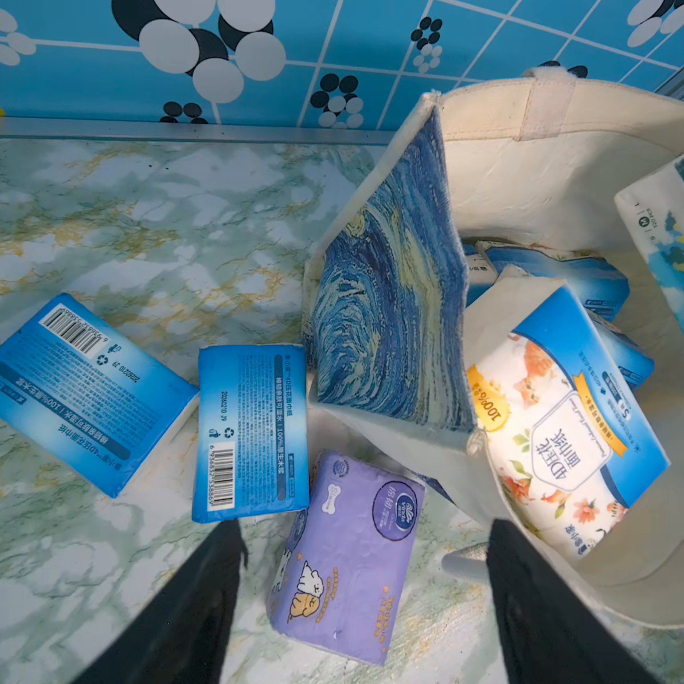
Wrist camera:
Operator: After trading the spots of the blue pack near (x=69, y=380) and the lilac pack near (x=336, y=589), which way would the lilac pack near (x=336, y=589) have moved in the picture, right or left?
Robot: left
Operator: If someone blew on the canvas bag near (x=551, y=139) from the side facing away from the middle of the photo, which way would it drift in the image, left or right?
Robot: left
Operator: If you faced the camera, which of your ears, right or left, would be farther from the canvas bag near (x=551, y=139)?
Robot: right
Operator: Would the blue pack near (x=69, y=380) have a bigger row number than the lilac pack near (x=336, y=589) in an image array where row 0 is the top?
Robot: no
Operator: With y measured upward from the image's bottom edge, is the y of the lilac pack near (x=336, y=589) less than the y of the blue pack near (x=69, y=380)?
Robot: yes
